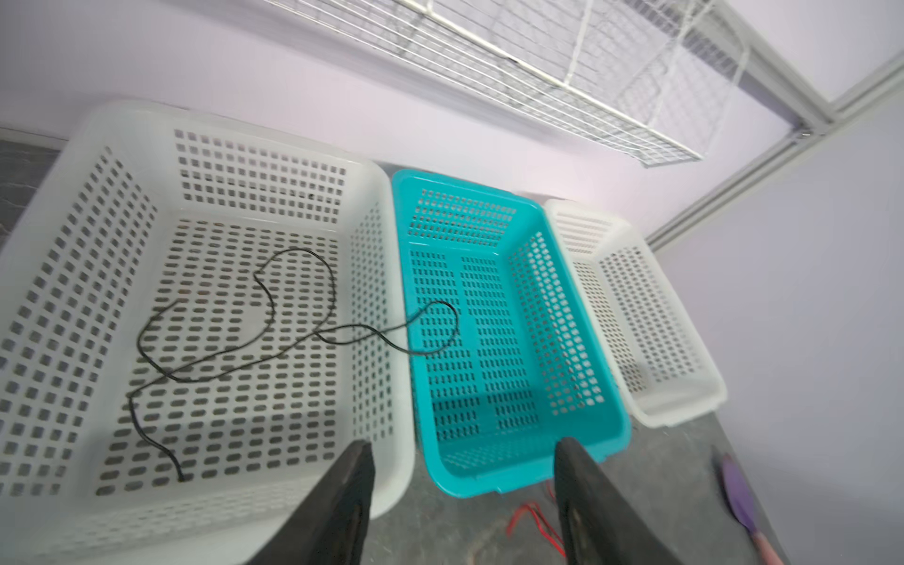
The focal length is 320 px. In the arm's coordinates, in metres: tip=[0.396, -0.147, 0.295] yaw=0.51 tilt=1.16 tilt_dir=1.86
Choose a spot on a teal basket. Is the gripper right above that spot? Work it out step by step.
Teal basket: pixel (516, 389)
Where the gripper would land: (322, 511)
Offset right in the picture ≈ 0.231 m
Offset up in the picture ≈ 0.135 m
Picture right, in the arm's axes = (cos(yaw), sin(yaw)) = (cos(0.51), sin(0.51)) = (0.873, 0.488)
Picture up, in the arm's axes = (-sin(yaw), cos(yaw)) = (-0.488, 0.873)
Move = offset right × picture right + offset up × picture up = 0.231 × (0.873, 0.488) + 0.135 × (-0.488, 0.873) = (0.136, 0.231) m
Goal = tip + move = (0.396, -0.147) + (0.136, 0.231) = (0.532, 0.084) m
Length of the move = √(0.136² + 0.231²) = 0.268 m
Lined up (within 0.02 m)? 0.268 ≥ 0.02, so no
